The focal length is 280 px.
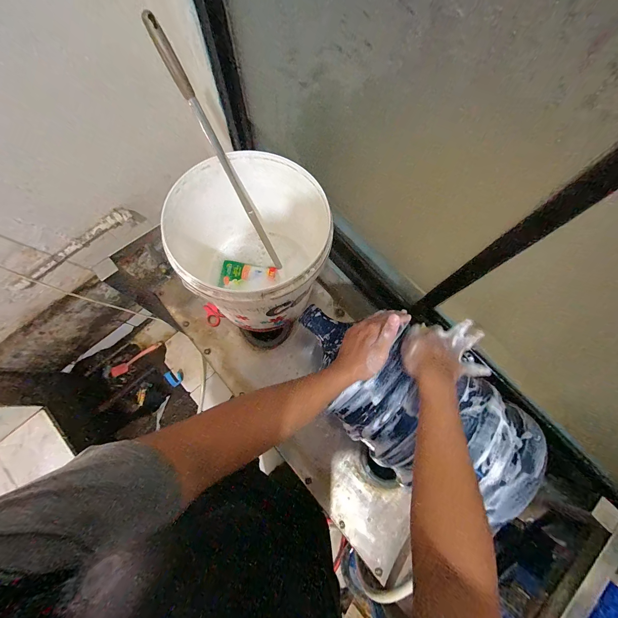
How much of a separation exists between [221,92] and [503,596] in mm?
1221

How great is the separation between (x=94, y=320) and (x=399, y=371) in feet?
4.025

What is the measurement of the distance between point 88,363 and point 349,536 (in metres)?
1.317

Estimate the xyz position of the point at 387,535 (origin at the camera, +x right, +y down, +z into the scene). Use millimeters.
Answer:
(173, 502, 629)

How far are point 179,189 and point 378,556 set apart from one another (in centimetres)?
85.8

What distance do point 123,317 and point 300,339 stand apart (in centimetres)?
96.8

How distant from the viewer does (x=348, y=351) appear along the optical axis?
463 mm

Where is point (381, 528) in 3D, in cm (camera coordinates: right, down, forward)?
(16.1, 49.0, 63.6)

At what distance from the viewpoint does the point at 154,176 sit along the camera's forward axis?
3.298ft

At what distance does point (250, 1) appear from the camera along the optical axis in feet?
1.677

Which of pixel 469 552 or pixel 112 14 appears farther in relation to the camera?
pixel 112 14

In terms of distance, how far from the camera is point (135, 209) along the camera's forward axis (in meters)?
1.003

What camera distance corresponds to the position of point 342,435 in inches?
27.42

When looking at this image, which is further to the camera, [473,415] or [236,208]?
[236,208]

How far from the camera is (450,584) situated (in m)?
0.300

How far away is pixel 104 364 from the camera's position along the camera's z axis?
4.505ft

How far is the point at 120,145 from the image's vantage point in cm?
84.8

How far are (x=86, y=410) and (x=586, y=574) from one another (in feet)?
5.664

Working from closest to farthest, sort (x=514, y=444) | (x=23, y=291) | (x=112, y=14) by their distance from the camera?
(x=514, y=444) → (x=112, y=14) → (x=23, y=291)

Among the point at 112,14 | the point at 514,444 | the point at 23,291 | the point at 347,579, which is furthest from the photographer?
the point at 347,579

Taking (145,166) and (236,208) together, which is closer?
(236,208)

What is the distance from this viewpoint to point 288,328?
757 mm

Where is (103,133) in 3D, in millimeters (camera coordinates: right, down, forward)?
(-567, -483, 784)
